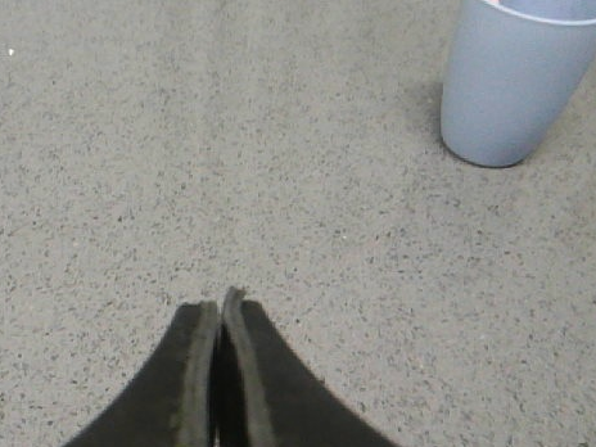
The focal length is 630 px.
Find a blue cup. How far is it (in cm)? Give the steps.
Location: (523, 49)
Endpoints: (457, 24), (572, 92)
Span in the image = √((572 − 457)² + (92 − 24)²) = 134 px
True span ≈ 7.2 cm
Distance from the camera = focal length × true span / span in the image = 630 × 7.2 / 134 = 33.9 cm
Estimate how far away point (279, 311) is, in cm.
31.2
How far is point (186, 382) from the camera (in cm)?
8.8
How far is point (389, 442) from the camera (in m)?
0.073
